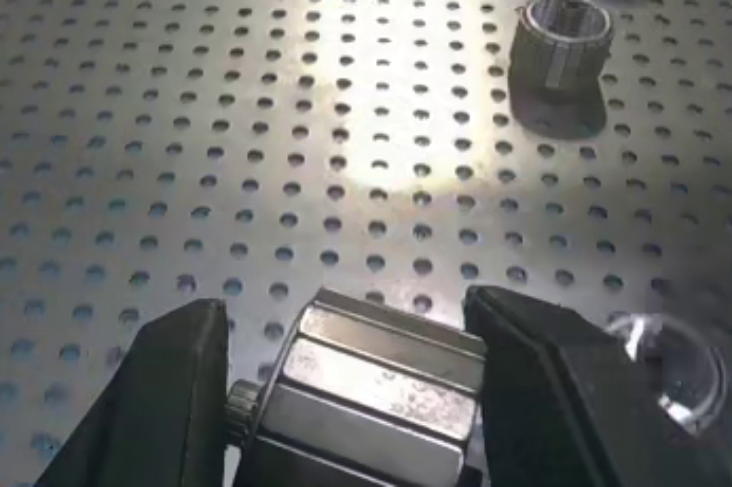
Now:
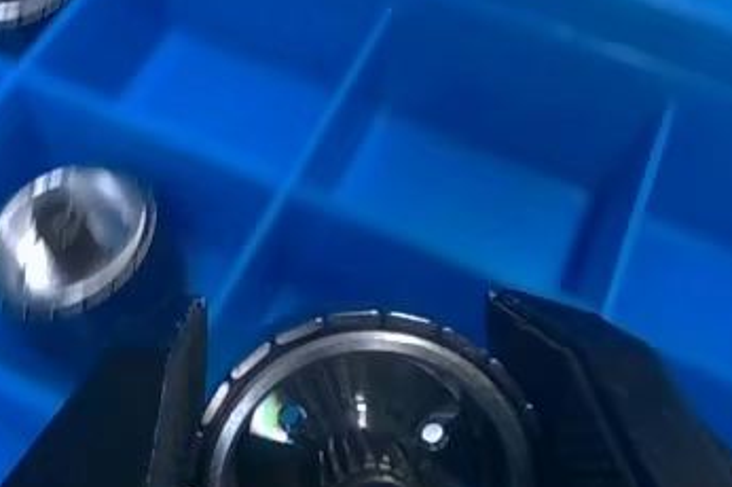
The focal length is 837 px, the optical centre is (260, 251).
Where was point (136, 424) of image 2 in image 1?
on the gripper
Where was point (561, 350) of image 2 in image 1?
on the gripper
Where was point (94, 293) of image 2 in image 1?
out of view
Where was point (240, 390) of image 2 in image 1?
moved
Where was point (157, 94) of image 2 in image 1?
out of view
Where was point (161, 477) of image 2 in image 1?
on the gripper
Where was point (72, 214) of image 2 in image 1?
out of view
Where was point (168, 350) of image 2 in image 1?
on the gripper
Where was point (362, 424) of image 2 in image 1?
moved
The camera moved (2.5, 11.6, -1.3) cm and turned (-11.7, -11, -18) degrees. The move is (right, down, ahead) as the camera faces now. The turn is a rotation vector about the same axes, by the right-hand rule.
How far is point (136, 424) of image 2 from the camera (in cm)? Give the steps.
Same point in image 1: it moves with the camera, so can't triangulate
Depth by eye ≈ 7.0 cm
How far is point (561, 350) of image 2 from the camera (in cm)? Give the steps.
Same point in image 1: it moves with the camera, so can't triangulate
Depth by eye ≈ 7.8 cm
